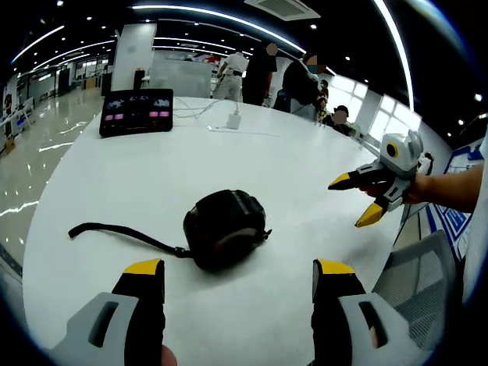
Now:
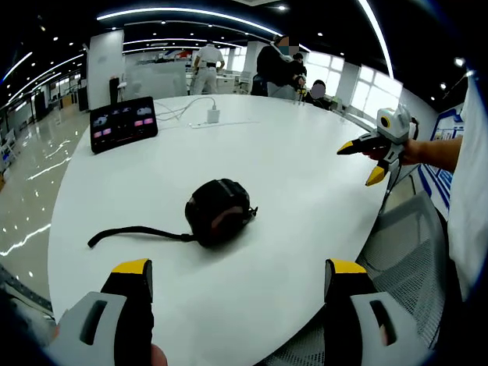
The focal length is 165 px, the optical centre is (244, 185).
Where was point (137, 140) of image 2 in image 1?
[149, 131]
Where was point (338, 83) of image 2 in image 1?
[359, 110]
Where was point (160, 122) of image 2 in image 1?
[176, 118]
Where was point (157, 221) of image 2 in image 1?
[151, 225]
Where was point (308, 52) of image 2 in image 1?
[333, 75]
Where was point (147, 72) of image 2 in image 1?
[173, 70]
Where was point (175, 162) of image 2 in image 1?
[184, 162]
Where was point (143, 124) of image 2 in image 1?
[158, 116]
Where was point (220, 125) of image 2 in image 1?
[239, 132]
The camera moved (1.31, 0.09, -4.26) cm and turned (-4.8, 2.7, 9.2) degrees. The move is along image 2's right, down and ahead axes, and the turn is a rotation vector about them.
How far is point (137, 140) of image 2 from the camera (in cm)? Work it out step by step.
In image 1: (149, 131)
Lens distortion: too large to triangulate
Estimated depth ≈ 41.6 cm
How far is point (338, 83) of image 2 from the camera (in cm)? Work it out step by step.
In image 1: (359, 110)
Lens distortion: too large to triangulate
Estimated depth ≈ 386.5 cm
